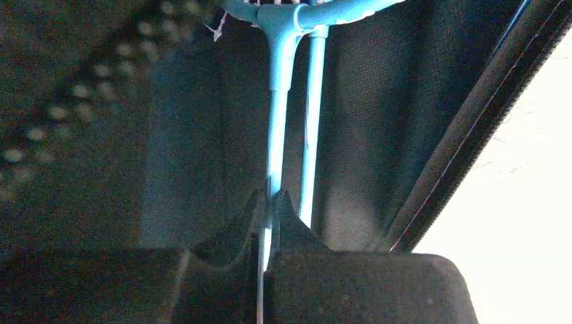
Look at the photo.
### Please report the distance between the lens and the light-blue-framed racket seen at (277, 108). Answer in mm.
129 mm

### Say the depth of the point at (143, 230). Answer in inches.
9.0 in

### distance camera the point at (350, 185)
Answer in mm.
184 mm

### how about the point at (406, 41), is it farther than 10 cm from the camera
yep

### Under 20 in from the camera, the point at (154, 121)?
yep

